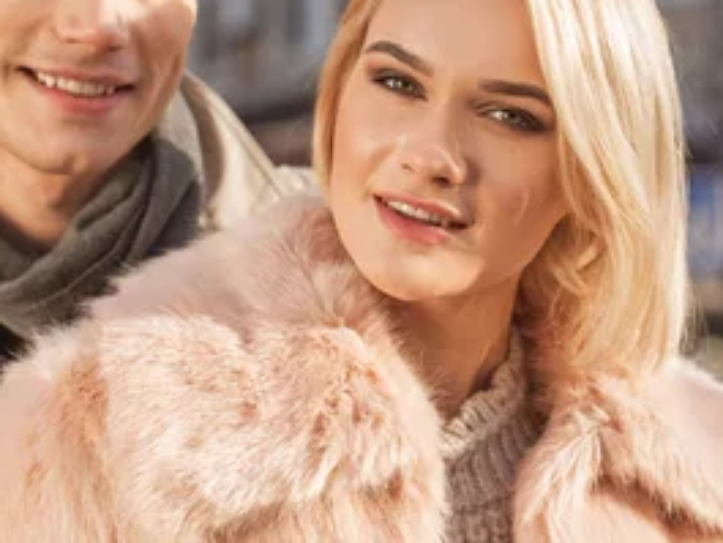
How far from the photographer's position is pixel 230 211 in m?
2.66

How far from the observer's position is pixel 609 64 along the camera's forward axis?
216 centimetres

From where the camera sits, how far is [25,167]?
251 cm

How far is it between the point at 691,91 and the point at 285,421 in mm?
1120

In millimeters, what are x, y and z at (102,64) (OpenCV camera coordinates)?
(-289, -232, 2454)

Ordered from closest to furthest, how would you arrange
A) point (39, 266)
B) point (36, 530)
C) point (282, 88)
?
point (36, 530)
point (39, 266)
point (282, 88)

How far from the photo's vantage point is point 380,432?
2107mm

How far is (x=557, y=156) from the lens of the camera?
7.13ft

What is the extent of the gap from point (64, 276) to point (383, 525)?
0.55m

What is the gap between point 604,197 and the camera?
7.13ft

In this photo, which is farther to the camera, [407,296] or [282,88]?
[282,88]

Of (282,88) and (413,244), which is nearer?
(413,244)

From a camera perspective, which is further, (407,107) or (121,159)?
(121,159)

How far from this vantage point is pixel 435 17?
215 centimetres

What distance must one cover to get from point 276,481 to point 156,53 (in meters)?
0.65

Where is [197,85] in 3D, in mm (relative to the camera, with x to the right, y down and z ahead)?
(-209, -238, 2803)

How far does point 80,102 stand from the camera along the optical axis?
2.46 metres

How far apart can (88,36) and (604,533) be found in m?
0.79

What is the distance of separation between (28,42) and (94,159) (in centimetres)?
15

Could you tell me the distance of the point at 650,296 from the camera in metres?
2.30

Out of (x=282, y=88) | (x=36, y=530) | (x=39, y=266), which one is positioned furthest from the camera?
(x=282, y=88)

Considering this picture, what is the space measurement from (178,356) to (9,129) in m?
0.49

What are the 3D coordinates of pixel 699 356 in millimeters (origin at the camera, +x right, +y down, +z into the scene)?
(448, 112, 2868)
